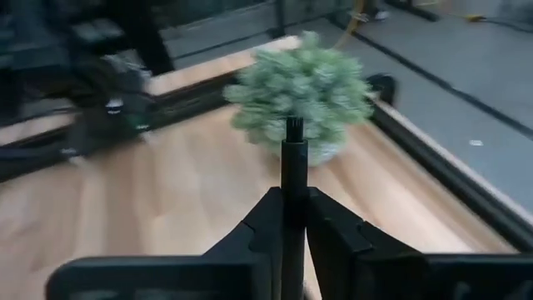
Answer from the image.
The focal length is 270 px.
the black pen located at x=293, y=158 camera depth = 9.9 centimetres
planar end effector move to the black pen located at x=293, y=158 = left by 0.2 centimetres / up by 1.8 centimetres
